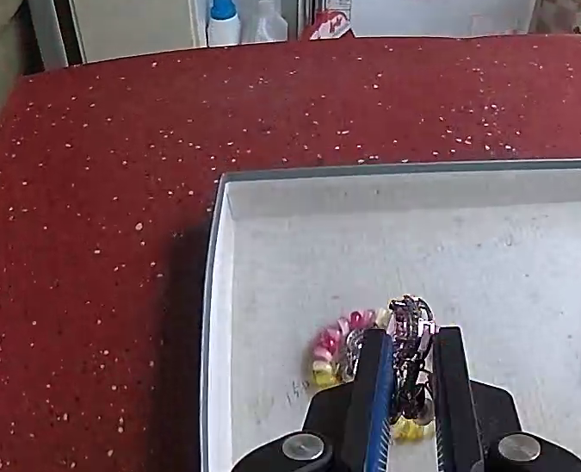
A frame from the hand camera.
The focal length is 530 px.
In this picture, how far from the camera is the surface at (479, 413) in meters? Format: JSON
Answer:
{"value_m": 0.087}
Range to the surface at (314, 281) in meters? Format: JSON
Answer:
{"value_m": 0.272}
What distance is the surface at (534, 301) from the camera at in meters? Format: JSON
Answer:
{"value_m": 0.252}
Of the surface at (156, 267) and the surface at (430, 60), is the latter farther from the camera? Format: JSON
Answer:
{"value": true}
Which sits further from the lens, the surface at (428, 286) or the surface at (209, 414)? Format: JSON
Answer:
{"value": "surface at (428, 286)"}
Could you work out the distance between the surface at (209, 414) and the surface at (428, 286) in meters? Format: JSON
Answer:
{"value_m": 0.129}
